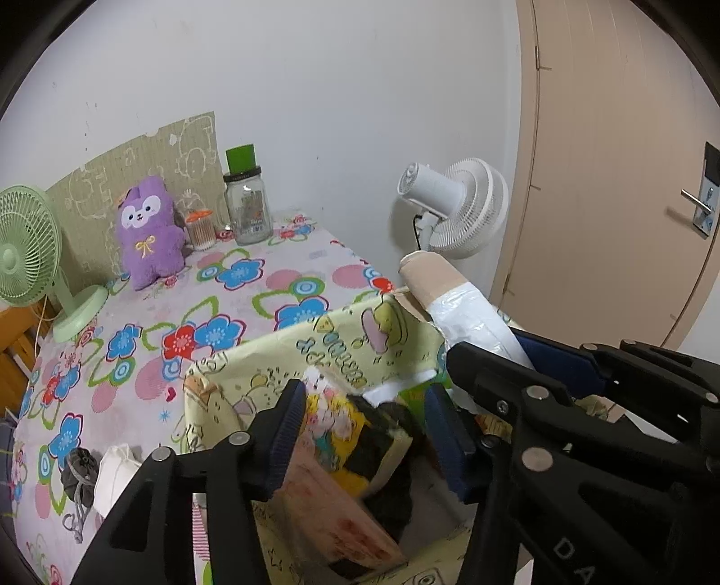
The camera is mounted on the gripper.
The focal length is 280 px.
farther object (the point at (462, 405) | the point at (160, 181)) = The point at (160, 181).
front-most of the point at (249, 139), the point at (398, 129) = The point at (249, 139).
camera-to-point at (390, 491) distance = 13.5 centimetres.
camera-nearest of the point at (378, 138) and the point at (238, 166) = The point at (238, 166).
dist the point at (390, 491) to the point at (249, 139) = 64.3 centimetres.
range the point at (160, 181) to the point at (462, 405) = 62.1 centimetres.
